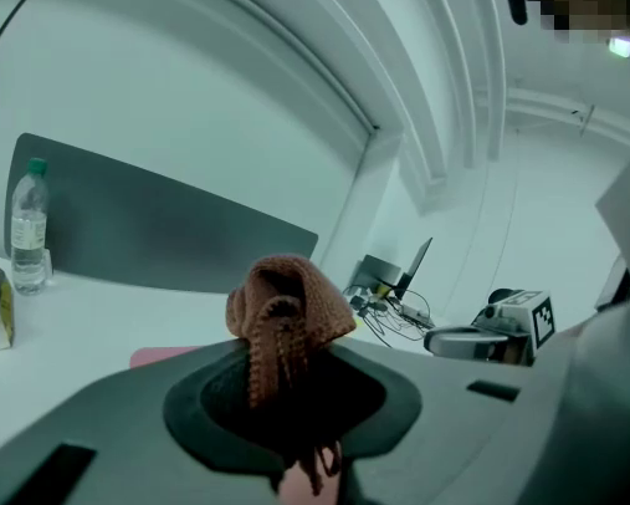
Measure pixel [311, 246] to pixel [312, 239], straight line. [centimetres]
3 cm
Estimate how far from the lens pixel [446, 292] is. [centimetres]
160 cm
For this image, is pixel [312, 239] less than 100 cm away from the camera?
Yes
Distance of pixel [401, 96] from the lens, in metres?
0.91 m
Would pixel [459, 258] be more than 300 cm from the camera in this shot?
No
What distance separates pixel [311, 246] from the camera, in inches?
25 in
